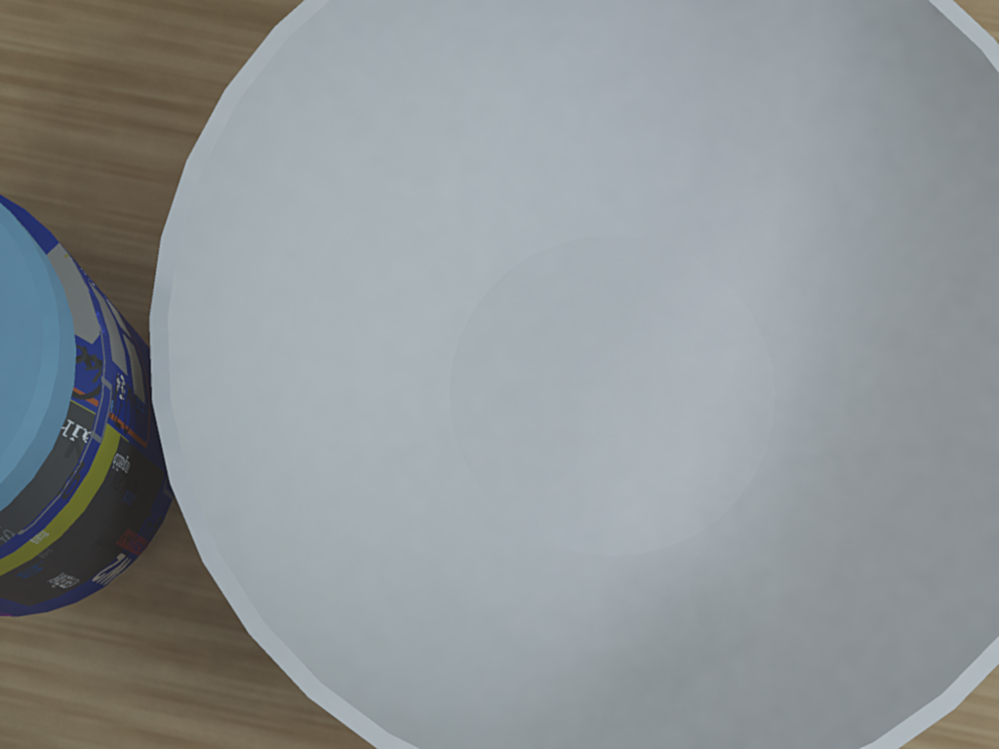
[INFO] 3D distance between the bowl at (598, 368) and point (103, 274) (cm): 10
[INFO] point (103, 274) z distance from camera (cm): 39
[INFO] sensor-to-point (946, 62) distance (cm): 34
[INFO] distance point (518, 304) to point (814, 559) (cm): 8
